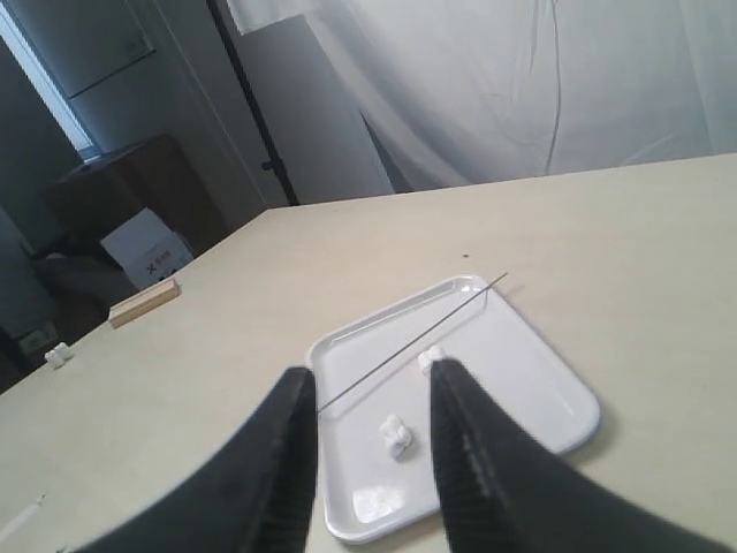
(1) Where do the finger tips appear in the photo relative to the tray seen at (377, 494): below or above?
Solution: above
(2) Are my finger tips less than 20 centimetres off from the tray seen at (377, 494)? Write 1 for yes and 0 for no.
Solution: 0
